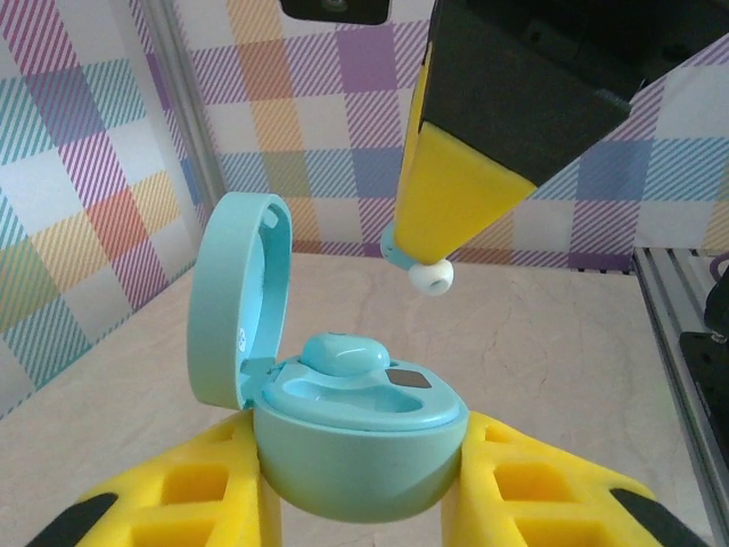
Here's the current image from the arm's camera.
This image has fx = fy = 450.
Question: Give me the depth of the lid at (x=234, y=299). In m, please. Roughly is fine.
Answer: 0.06 m

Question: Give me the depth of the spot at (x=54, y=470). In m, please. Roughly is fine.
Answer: 0.44 m

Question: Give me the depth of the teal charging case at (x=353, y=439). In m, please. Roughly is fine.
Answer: 0.06 m

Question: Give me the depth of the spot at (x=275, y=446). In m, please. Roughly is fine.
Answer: 0.07 m

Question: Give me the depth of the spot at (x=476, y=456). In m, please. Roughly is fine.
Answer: 0.07 m

